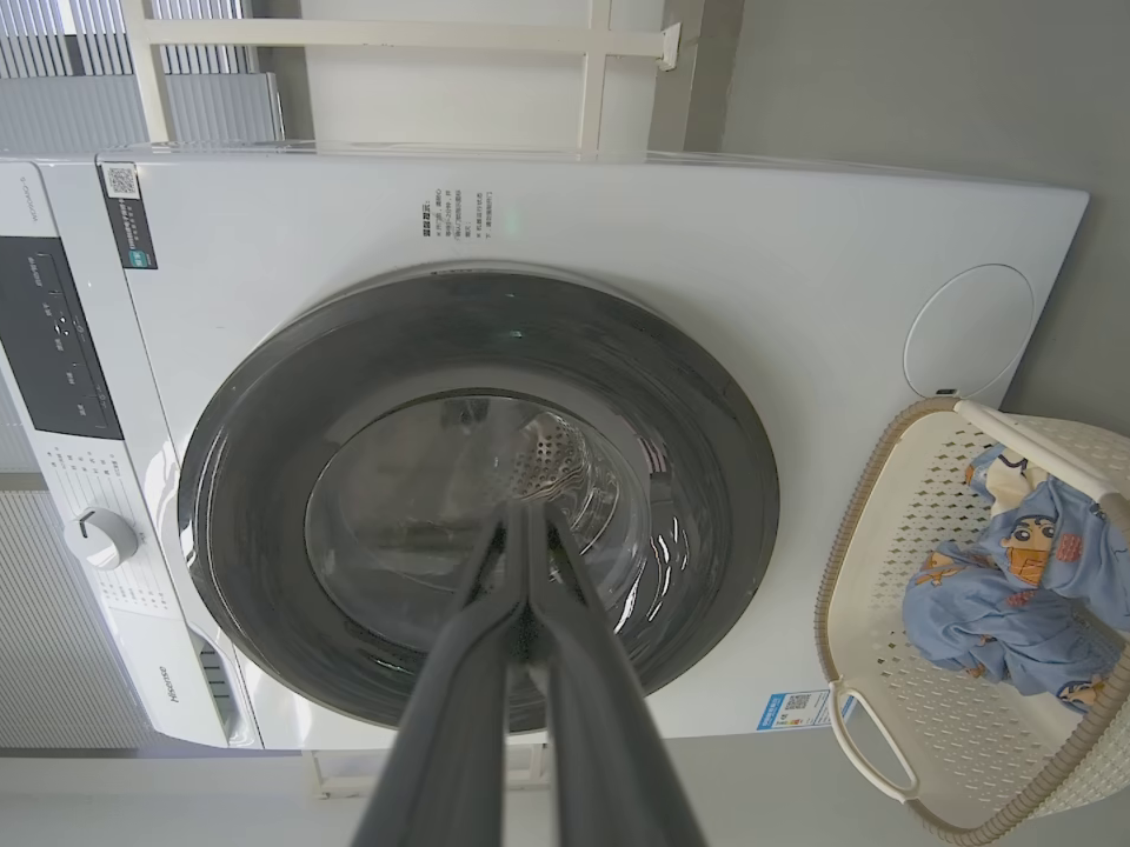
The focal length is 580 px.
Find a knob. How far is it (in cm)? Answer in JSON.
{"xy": [99, 533], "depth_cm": 46.9}
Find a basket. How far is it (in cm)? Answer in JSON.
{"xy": [1009, 760], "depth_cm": 42.4}
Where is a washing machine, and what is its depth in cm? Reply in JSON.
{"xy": [345, 342], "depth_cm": 36.0}
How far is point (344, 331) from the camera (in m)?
0.35
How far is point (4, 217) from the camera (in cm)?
36.3
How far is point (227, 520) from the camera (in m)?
0.43
